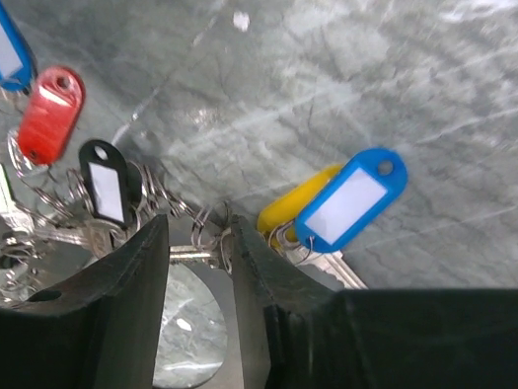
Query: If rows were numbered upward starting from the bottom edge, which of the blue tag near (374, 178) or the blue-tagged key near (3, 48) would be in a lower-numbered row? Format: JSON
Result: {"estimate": "the blue tag"}
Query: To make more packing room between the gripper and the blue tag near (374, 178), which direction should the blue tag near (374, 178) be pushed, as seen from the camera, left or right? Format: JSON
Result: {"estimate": "right"}
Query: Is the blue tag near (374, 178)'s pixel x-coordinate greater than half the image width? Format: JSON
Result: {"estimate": "yes"}
